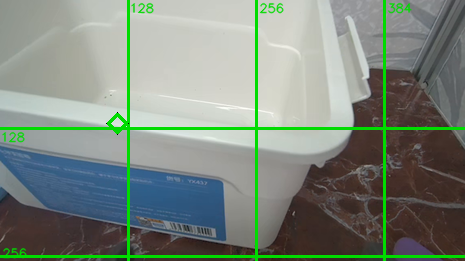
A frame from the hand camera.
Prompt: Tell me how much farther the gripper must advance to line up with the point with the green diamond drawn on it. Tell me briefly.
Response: About 63 mm along the axis.

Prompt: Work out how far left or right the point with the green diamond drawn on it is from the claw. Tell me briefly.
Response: From here, 65 mm to the left.

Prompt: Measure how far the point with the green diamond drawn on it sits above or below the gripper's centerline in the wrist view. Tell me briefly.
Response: Just 11 mm up.

